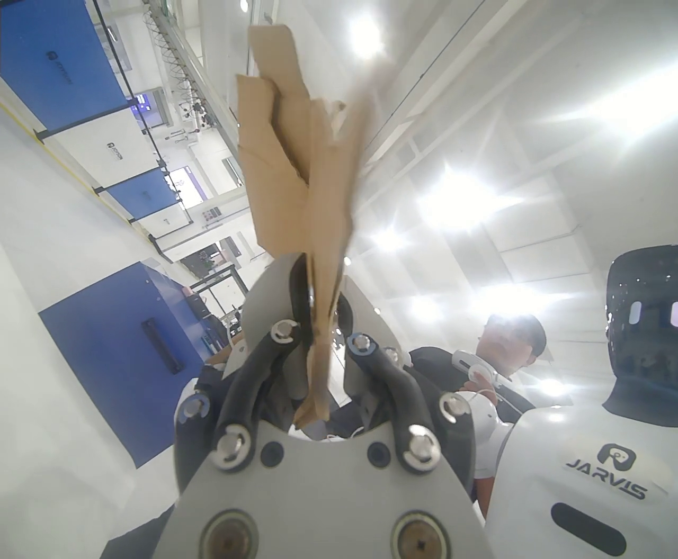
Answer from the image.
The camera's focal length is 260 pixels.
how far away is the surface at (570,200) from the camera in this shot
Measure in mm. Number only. 2861
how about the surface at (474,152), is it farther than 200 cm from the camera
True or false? True.
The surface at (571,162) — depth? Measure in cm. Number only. 269.1
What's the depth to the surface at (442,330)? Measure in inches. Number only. 213.1
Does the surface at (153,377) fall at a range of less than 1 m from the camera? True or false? True.
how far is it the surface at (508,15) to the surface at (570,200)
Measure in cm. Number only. 223.7
